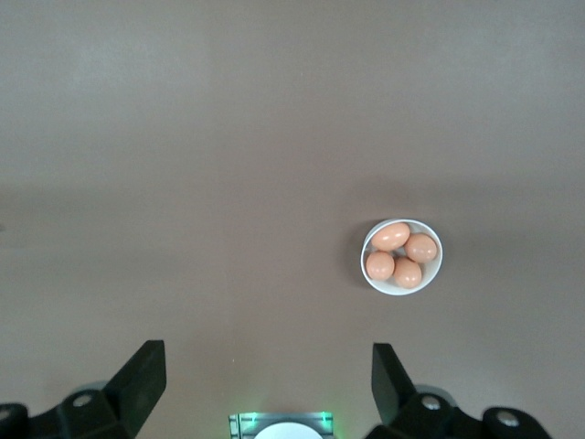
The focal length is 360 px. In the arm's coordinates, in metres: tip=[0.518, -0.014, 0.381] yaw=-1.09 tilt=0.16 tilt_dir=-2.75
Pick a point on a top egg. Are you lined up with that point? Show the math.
Top egg: pixel (390, 237)
Going straight down, the gripper lands at: (288, 190)
Offset right in the image: about 0.147 m
Offset up in the image: about -0.061 m
Image right, in the arm's axes = (cos(yaw), sin(yaw)) = (cos(-1.09), sin(-1.09)) = (0.462, -0.887)
Image up, in the arm's axes = (-sin(yaw), cos(yaw)) = (0.887, 0.462)
Move = offset right * image right + offset up * image up = 0.147 * (0.462, -0.887) + (-0.061) * (0.887, 0.462) = (0.014, -0.159) m
Goal = tip + move = (0.518, -0.014) + (0.014, -0.159) = (0.532, -0.173) m
Distance to move = sqrt(0.014^2 + (-0.159)^2) = 0.160 m
Lined up (within 0.02 m)? 0.160 >= 0.02, so no
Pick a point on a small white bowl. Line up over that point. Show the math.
Small white bowl: pixel (387, 287)
Going straight down, the gripper lands at: (288, 190)
Offset right in the image: about 0.146 m
Offset up in the image: about -0.139 m
Image right, in the arm's axes = (cos(yaw), sin(yaw)) = (cos(-1.09), sin(-1.09)) = (0.462, -0.887)
Image up, in the arm's axes = (-sin(yaw), cos(yaw)) = (0.887, 0.462)
Move = offset right * image right + offset up * image up = 0.146 * (0.462, -0.887) + (-0.139) * (0.887, 0.462) = (-0.056, -0.194) m
Goal = tip + move = (0.518, -0.014) + (-0.056, -0.194) = (0.462, -0.208) m
Distance to move = sqrt((-0.056)^2 + (-0.194)^2) = 0.202 m
Already lined up (within 0.02 m)? 0.202 >= 0.02, so no
